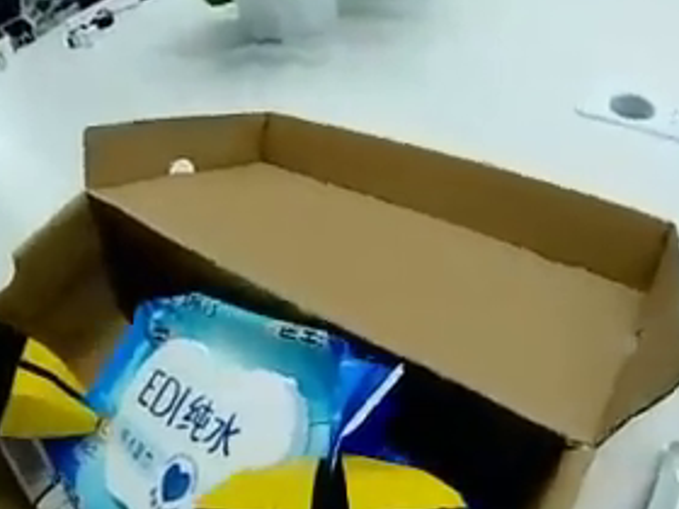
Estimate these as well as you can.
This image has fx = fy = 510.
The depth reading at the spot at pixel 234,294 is 21 cm.
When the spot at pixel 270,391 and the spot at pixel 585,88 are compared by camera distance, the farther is the spot at pixel 585,88.
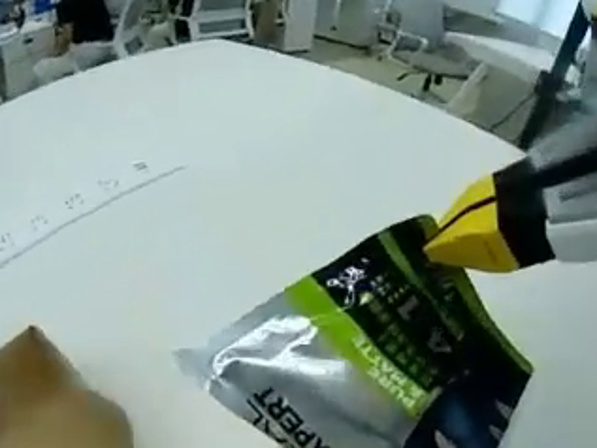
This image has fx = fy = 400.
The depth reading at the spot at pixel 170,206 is 36 cm.
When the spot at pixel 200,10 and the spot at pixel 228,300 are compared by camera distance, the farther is the spot at pixel 200,10.
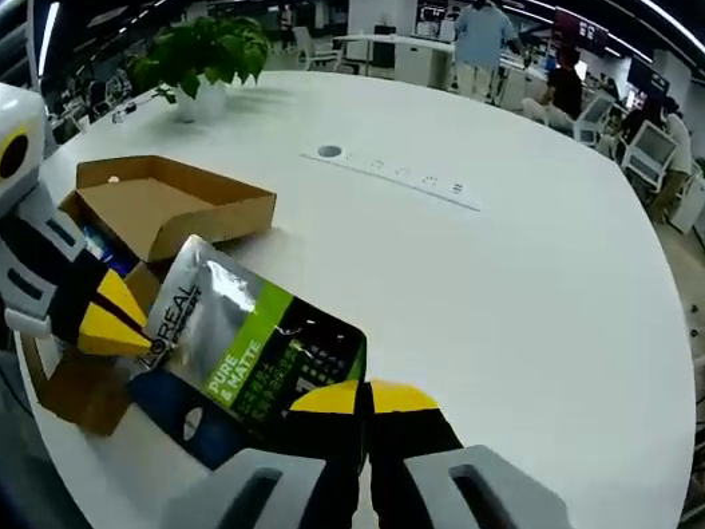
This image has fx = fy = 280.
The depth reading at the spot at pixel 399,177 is 39 cm.
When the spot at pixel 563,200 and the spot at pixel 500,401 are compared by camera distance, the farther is the spot at pixel 563,200.
